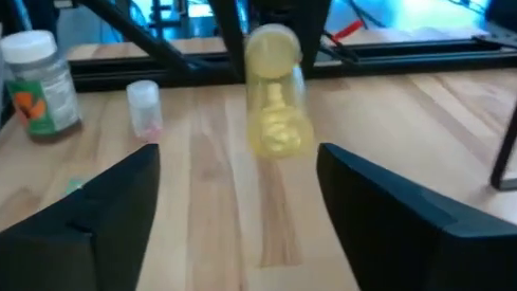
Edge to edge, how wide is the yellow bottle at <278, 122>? approx. 1.0 inches
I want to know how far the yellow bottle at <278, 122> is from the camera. approx. 5.0 inches
